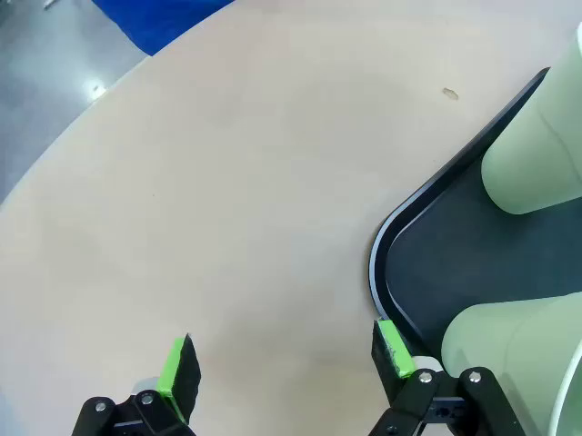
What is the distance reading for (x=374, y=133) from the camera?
10.23 inches

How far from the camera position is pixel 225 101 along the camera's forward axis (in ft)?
0.922

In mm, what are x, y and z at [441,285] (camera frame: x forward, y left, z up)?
(231, -114, -48)

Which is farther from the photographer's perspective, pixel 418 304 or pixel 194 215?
pixel 194 215

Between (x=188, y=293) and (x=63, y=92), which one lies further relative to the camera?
(x=63, y=92)

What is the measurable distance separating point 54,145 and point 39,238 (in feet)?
0.351

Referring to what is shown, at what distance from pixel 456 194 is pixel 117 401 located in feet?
1.126

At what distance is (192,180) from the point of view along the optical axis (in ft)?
0.882

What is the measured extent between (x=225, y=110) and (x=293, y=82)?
66mm

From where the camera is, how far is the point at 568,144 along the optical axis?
0.129m

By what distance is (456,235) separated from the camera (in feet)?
0.775

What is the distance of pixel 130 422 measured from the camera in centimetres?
7.6

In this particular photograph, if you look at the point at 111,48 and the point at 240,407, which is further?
the point at 111,48

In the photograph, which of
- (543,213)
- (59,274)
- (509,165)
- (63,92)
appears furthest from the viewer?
(63,92)

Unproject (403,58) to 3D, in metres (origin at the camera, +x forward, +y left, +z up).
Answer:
(0.272, -0.105, 0.155)

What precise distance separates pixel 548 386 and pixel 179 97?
0.340 metres

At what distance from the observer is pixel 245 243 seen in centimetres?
25.3

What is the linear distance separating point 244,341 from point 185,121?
19.9 centimetres

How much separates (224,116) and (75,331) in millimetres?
247

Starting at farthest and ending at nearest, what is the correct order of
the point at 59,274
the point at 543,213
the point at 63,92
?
the point at 63,92 → the point at 59,274 → the point at 543,213

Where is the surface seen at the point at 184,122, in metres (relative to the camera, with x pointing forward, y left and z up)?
(0.281, 0.099, 0.092)

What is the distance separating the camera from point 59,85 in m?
1.462

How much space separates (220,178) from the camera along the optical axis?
266 millimetres
